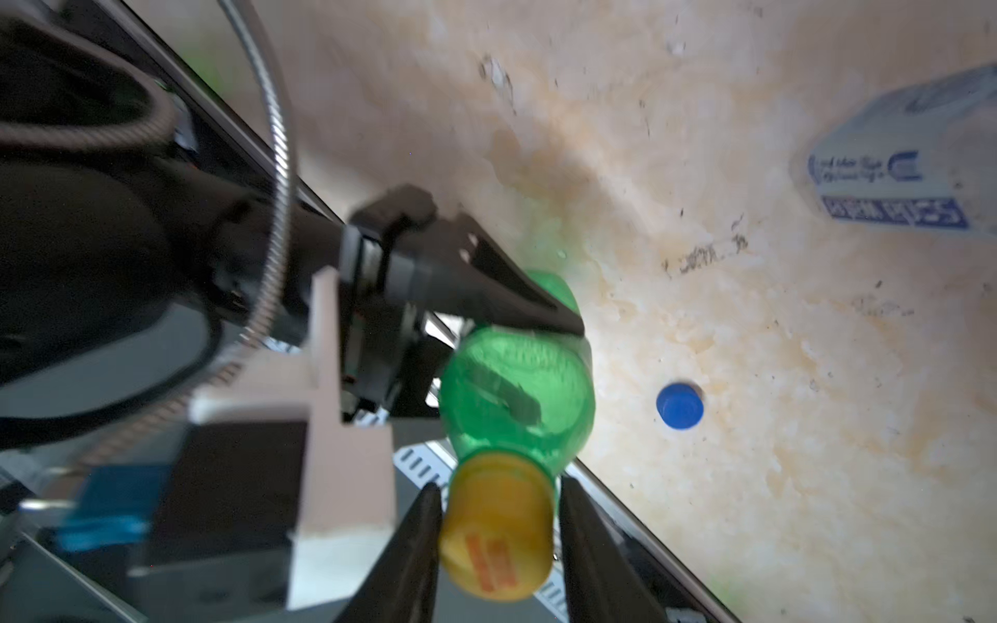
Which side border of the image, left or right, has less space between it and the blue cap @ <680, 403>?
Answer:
right
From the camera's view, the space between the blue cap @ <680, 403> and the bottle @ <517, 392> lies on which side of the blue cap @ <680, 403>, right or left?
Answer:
left
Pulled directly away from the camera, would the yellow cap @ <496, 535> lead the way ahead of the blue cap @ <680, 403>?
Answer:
no
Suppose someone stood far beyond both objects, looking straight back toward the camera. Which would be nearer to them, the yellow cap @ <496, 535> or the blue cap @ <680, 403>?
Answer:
the blue cap
